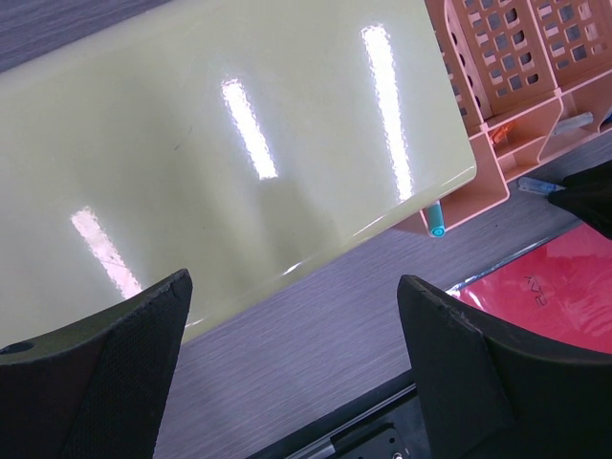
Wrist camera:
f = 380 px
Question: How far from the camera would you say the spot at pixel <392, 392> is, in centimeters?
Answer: 41.9 centimeters

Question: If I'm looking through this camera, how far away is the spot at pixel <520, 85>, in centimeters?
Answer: 36.4 centimeters

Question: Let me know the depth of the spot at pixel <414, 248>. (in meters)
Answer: 0.407 meters

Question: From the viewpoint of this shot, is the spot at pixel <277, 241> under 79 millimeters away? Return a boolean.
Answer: False

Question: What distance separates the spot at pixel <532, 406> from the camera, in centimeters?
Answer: 6.7 centimeters

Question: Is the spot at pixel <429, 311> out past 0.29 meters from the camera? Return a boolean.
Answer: False

